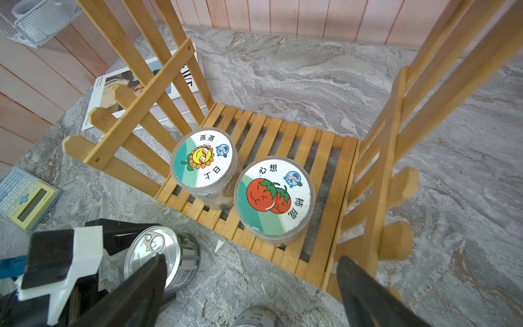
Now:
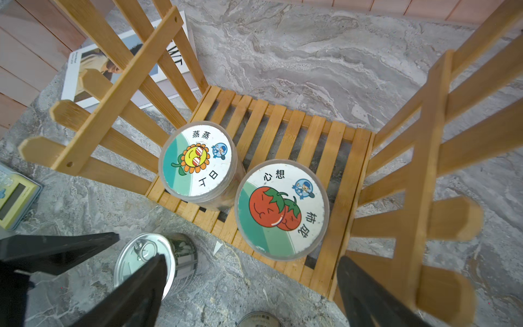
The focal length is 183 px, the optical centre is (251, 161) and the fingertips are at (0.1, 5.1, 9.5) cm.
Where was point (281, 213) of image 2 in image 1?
[273, 199]
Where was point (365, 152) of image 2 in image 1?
[353, 157]
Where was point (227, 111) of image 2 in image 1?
[230, 124]
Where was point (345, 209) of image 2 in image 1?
[336, 207]
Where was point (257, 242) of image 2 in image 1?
[253, 224]
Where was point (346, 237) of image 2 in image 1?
[338, 233]
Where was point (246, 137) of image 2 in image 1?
[246, 146]
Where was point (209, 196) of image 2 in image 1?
[212, 188]
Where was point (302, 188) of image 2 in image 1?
[292, 179]
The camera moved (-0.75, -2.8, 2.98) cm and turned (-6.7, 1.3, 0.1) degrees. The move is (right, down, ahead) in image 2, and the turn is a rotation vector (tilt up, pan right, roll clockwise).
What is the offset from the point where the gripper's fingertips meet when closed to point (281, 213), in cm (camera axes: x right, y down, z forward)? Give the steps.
Match in image 1: (273, 199)
Lens distortion: small
Without the rotation = (273, 199) rotated by (6.7, -1.3, -0.1) degrees = (269, 177)
Parallax in y = 177 − 213 = -36 px
Pixels from centre = 177 − 161 = 16 px
Depth = (focal length × move down − pixels from centre × move ahead) / parallax = (183 × (-2.8) − 16 × 2.98) / (-36) = (-512.4 − 47.68) / (-36) = -560.08 / (-36) = 15.6 cm
Right of the camera ≈ 2.6 cm
Down from the camera ≈ 4.1 cm
From the fingertips = (right, down, depth) − fingertips = (2.6, 4.1, 15.6) − (0.1, 5.1, 9.5) = (2.5, -1.0, 6.1) cm
Between the fingers? no
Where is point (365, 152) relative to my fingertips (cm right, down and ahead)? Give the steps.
Match in image 1: (353, 157)
Lens distortion: small
Without the rotation = (353, 157) rotated by (6.7, -1.3, -0.1) degrees = (349, 135)
Parallax in y = 135 − 152 = -17 px
Pixels from centre = 135 − 161 = -26 px
Depth = (focal length × move down − pixels from centre × move ahead) / parallax = (183 × (-2.8) − (-26) × 2.98) / (-17) = (-512.4 − (-77.48)) / (-17) = -434.92 / (-17) = 25.6 cm
Right of the camera ≈ 16.2 cm
Down from the camera ≈ -1.1 cm
From the fingertips = (right, down, depth) − fingertips = (16.2, -1.1, 25.6) − (0.1, 5.1, 9.5) = (16.1, -6.2, 16.1) cm
Between the fingers? no
